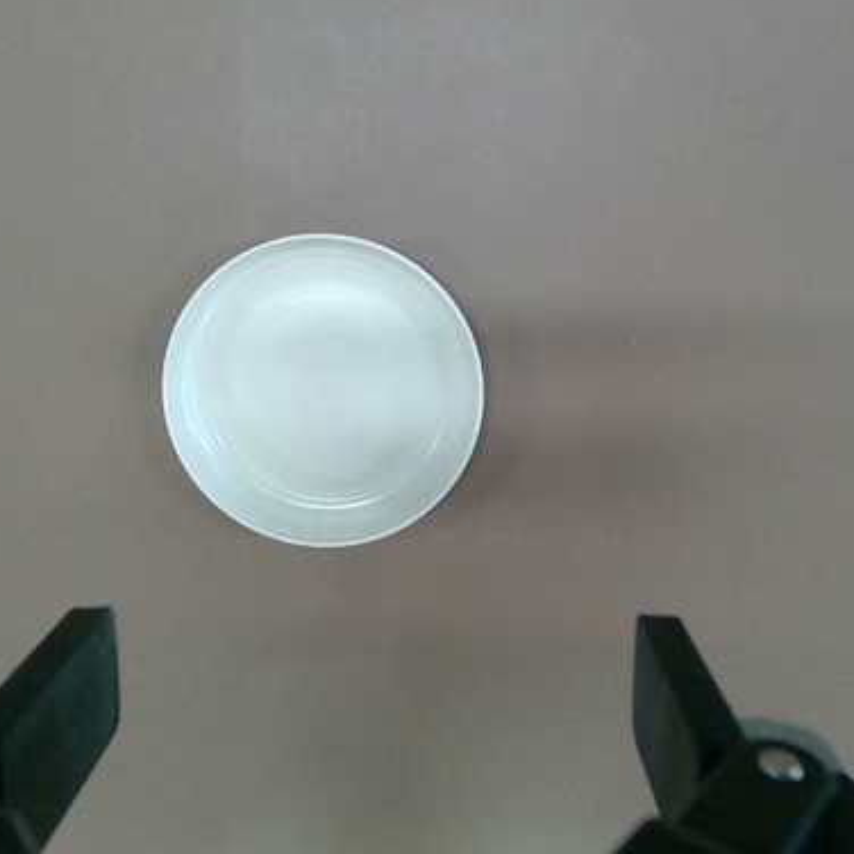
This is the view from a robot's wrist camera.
Would you mind estimating how wide the beige plate is, in mm? Answer in a sentence.
Answer: Width-wise, the beige plate comes in at 200 mm.
please estimate depth for the beige plate
Give it in mm. Answer in a sentence.
Answer: The beige plate sits 562 mm from the camera.
